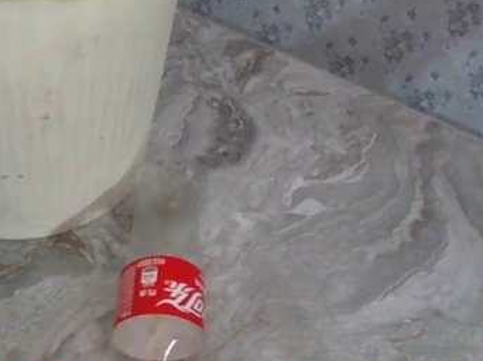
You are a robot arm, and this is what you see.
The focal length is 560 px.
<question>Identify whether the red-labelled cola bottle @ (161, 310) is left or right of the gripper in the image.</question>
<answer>I'd say left.</answer>
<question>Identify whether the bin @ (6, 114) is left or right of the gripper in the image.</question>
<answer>I'd say left.</answer>
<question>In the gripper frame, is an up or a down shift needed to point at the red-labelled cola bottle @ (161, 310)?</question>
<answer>The gripper should go down.</answer>
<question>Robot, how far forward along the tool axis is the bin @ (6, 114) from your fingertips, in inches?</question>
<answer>9.7 inches ahead.</answer>
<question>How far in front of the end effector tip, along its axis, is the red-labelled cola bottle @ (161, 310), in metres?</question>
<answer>Around 0.196 metres forward.</answer>
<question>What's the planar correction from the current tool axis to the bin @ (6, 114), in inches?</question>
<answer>Go 5.2 inches left and 2.7 inches down.</answer>
